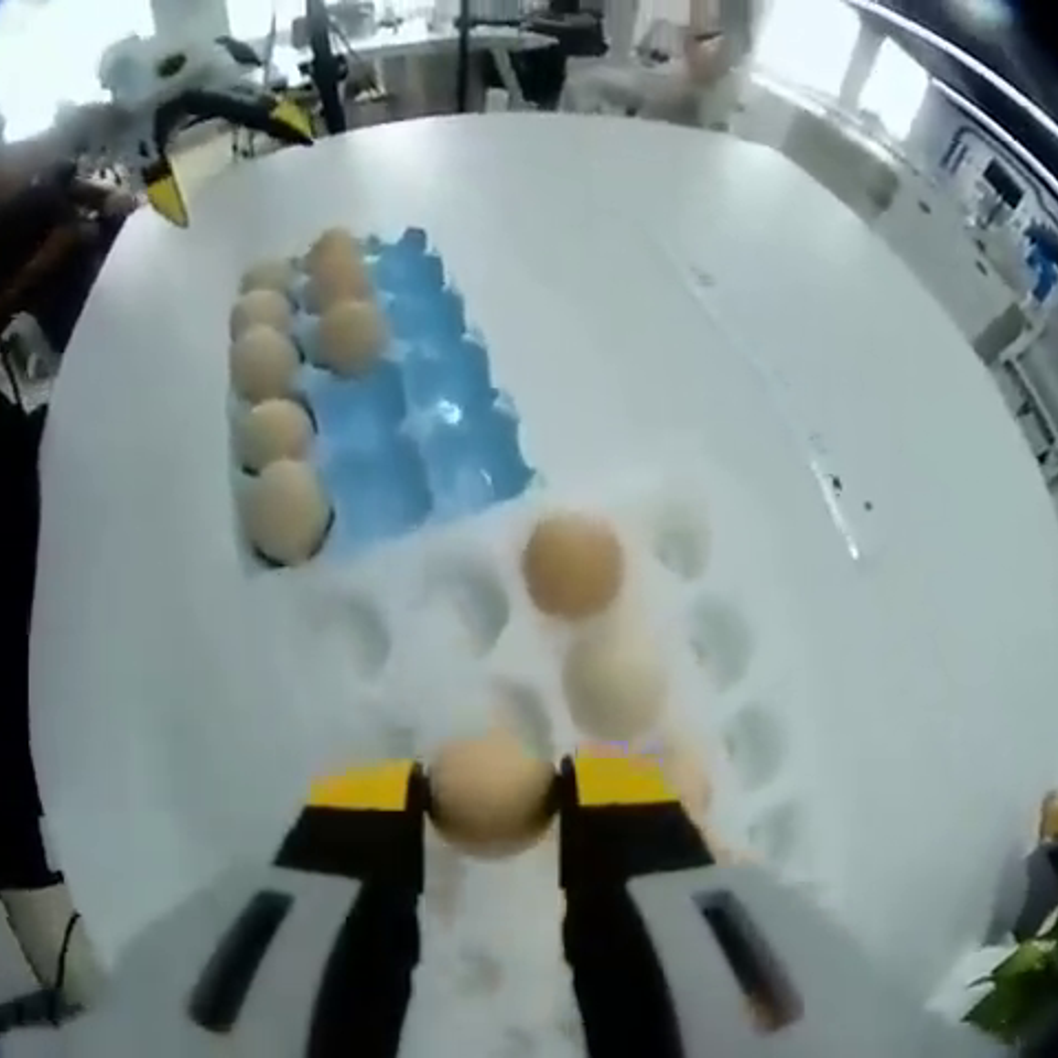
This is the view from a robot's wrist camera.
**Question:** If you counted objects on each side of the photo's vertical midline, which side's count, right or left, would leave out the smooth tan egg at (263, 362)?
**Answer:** right

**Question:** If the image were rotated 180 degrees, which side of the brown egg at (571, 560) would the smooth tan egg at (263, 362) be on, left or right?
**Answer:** right

